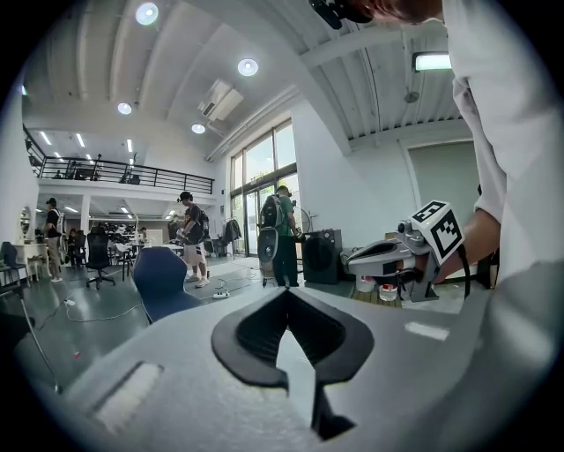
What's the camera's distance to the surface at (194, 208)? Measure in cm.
It's 209.2cm away.

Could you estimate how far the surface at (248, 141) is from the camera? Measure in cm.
Looks like 467.0cm.

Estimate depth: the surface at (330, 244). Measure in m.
Approximately 2.015m.

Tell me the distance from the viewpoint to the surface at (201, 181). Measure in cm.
544.8cm.

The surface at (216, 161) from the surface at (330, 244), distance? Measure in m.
Somewhere around 6.547m.

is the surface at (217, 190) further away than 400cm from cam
yes

